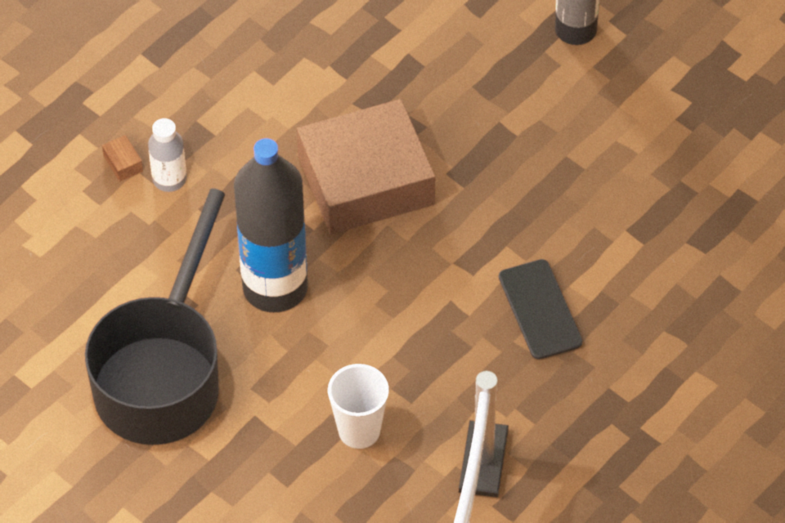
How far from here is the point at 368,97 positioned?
4.292 meters

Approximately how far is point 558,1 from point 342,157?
0.399 metres

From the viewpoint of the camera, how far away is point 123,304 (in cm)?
398.6

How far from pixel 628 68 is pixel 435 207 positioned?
362 millimetres

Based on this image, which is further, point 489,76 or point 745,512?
point 489,76

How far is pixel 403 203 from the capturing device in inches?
163.73

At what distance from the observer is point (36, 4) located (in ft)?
14.400

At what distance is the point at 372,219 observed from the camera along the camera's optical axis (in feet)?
13.666

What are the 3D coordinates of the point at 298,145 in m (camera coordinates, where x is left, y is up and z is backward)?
(0.128, 0.158, -4.204)

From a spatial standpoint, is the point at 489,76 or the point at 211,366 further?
the point at 489,76

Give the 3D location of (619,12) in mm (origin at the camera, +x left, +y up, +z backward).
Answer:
(-323, 355, -4374)

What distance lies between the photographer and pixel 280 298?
13.336 feet

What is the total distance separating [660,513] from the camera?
3.916 m

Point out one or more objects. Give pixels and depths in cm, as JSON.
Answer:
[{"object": "pot", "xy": [158, 356], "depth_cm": 404.9}, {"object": "bottle", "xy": [167, 157], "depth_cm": 413.7}]

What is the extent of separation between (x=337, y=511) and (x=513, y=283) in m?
0.413

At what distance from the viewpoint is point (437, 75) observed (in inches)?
169.80

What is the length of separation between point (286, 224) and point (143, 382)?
297mm
